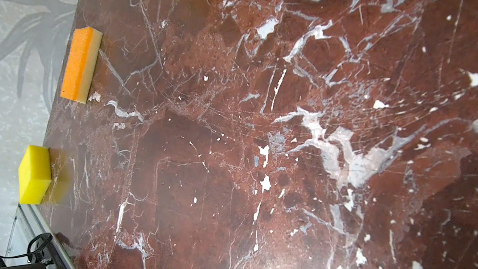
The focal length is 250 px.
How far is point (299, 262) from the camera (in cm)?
17.3
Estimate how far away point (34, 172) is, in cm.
47.1
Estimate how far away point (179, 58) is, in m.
0.289
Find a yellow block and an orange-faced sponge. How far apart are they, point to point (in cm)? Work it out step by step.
Yellow block: at (34, 168), depth ≈ 47.5 cm
Orange-faced sponge: at (87, 37), depth ≈ 41.6 cm
Difference in the image plane ≈ 24.7 cm
Depth difference = 47.5 − 41.6 = 5.9 cm
Total distance = √(difference in the image plane² + depth difference²) = √(24.7² + 5.9²) = 25.4 cm
